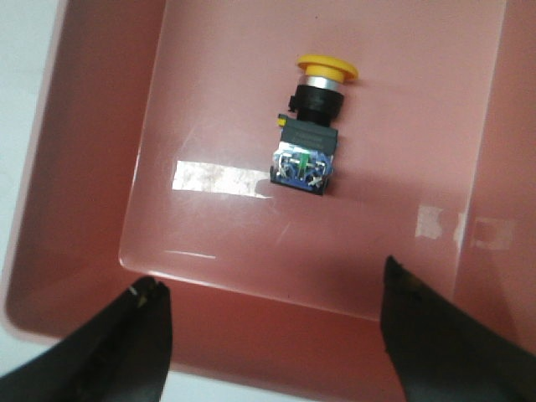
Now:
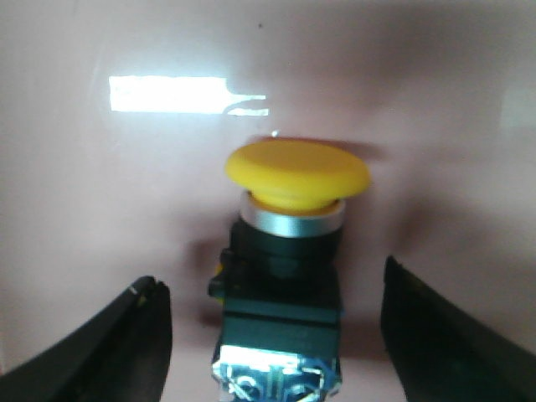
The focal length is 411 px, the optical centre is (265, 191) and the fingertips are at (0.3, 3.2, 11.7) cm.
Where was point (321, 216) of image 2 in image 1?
[336, 82]
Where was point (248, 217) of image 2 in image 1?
[302, 82]
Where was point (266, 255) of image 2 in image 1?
[308, 97]
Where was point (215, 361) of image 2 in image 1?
[274, 152]
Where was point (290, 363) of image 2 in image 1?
[310, 158]
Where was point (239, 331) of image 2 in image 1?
[289, 135]
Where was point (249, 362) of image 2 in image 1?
[291, 154]
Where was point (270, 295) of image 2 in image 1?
[306, 121]
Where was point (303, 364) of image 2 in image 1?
[316, 159]
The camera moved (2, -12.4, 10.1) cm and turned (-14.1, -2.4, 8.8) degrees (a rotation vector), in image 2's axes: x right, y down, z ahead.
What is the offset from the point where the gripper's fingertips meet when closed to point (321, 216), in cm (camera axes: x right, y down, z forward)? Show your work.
Match in image 1: (336, 82)
Lens distortion: small
With the camera's turn undone = (336, 82) rotated by (14.1, 2.4, -8.8) degrees = (335, -50)
Shift in y = -50 - 216 = -266 px
Pixels from centre = -50 - 191 = -241 px
Depth = (focal length * move down - pixels from centre * move ahead) / shift = (411 * (-12.4) - (-241) * 10.1) / (-266) = (-5096.4 - (-2434.1)) / (-266) = -2662.3 / (-266) = 10.0 cm
Right of the camera = (x - centre x) * depth / focal length = (321 - 265) * 10.0 / 411 = 1.4 cm
Down from the camera = (y - centre y) * depth / focal length = (216 - 191) * 10.0 / 411 = 0.6 cm
From the fingertips = (right, down, depth) - fingertips = (1.4, 0.6, 10.0) - (0.3, 3.2, 11.7) = (1.1, -2.6, -1.7) cm
Is that point where the fingertips would close? no
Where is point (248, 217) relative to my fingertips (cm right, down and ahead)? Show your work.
Match in image 1: (302, 82)
Lens distortion: small
With the camera's turn undone = (302, 82) rotated by (14.1, 2.4, -8.8) degrees = (297, -43)
Shift in y = -43 - 217 = -260 px
Pixels from centre = -43 - 191 = -234 px
Depth = (focal length * move down - pixels from centre * move ahead) / shift = (411 * (-12.4) - (-234) * 10.1) / (-260) = (-5096.4 - (-2363.4)) / (-260) = -2733 / (-260) = 10.5 cm
Right of the camera = (x - centre x) * depth / focal length = (248 - 265) * 10.5 / 411 = -0.4 cm
Down from the camera = (y - centre y) * depth / focal length = (217 - 191) * 10.5 / 411 = 0.7 cm
From the fingertips = (right, down, depth) - fingertips = (-0.4, 0.7, 10.5) - (0.3, 3.2, 11.7) = (-0.7, -2.5, -1.2) cm
Is that point where the fingertips would close? no
